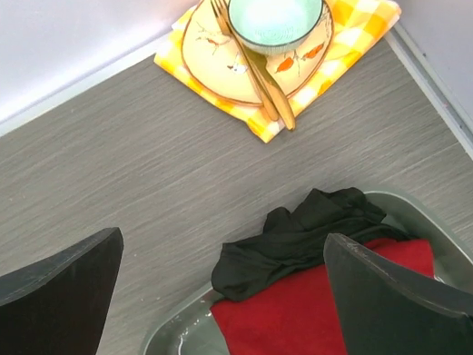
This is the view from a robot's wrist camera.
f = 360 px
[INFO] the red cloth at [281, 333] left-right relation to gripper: right
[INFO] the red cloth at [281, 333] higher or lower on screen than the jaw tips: lower
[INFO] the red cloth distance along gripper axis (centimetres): 4.6
